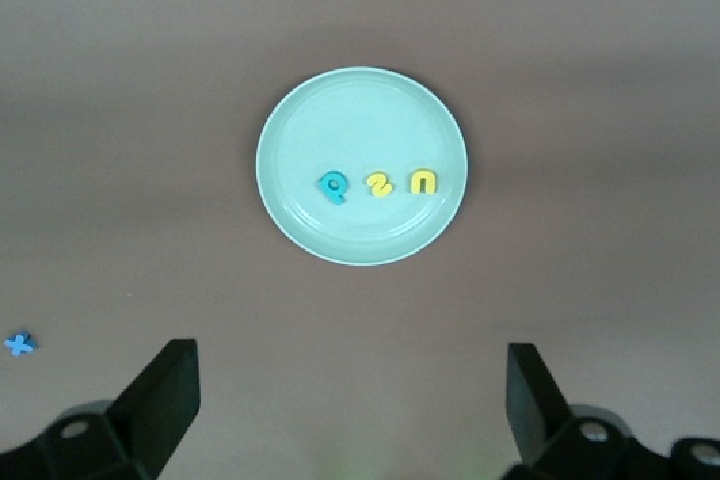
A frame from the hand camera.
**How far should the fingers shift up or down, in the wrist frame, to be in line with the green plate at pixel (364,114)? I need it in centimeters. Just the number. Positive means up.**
+6.7

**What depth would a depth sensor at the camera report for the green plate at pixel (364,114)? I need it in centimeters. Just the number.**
49.7

